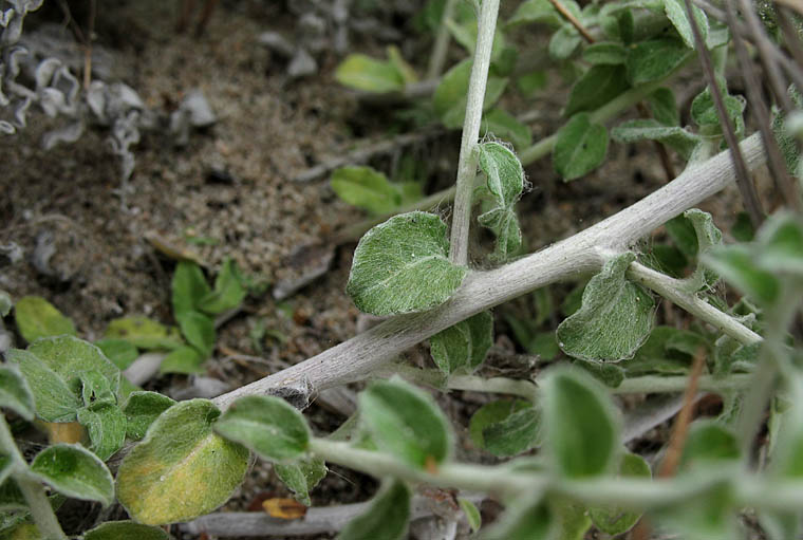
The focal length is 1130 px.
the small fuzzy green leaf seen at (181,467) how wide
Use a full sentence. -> The real-world width of the small fuzzy green leaf seen at (181,467) is close to 2.5 cm.
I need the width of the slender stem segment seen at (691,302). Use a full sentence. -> The slender stem segment seen at (691,302) has a width of 0.5 cm.
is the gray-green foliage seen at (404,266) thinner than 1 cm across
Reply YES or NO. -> NO
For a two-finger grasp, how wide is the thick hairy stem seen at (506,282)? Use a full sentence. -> The real-world width of the thick hairy stem seen at (506,282) is close to 0.8 cm.
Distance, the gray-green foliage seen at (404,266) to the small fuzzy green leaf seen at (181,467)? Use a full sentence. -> In the real scene, the gray-green foliage seen at (404,266) and the small fuzzy green leaf seen at (181,467) are separated by 7.4 cm, point to point.
